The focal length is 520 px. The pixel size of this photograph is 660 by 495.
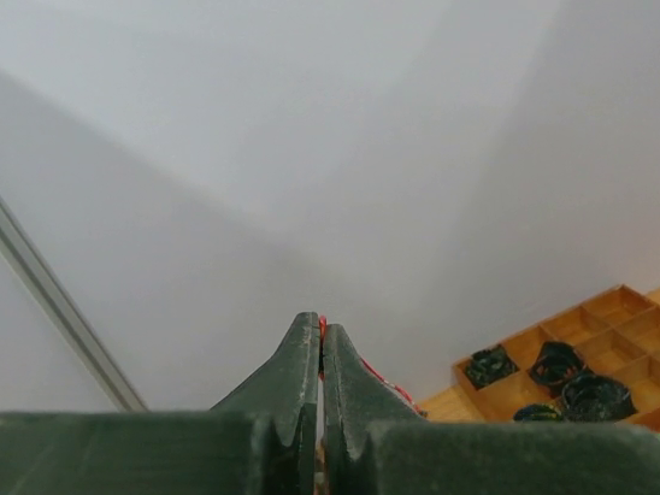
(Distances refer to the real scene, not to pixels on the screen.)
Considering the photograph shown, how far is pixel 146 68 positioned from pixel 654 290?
0.944 metres

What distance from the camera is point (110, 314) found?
2.507 ft

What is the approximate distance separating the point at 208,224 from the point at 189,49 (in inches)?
9.20

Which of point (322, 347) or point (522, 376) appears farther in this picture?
point (522, 376)

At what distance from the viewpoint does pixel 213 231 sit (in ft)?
2.473

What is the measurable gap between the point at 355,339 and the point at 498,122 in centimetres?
40.9

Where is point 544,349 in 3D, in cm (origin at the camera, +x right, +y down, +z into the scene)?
(34.9, 16.7, 84.1)

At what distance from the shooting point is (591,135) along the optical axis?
829 millimetres

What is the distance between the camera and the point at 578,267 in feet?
3.006

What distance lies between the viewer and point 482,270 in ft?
2.871

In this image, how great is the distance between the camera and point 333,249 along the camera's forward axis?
0.804 m

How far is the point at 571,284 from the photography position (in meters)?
0.926

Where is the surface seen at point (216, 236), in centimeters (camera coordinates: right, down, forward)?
(-16.6, -1.5, 75.7)

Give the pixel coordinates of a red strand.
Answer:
(323,325)

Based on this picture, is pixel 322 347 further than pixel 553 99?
No

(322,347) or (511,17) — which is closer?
(322,347)

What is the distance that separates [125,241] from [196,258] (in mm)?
101

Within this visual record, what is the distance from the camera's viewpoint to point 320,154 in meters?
0.747
